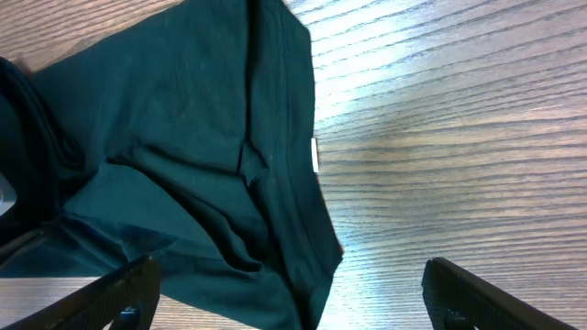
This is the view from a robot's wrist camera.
How far should you strafe to line up with the black garment at (180, 101)?
A) left 0.089 m
B) right 0.089 m
A
Up-down offset from the TCP line to the black garment at (180, 101), per the wrist camera?
up 0.018 m
Approach-axis distance from fingertips to the black garment at (180, 101), please.
A) 0.163 m
B) 0.111 m
A
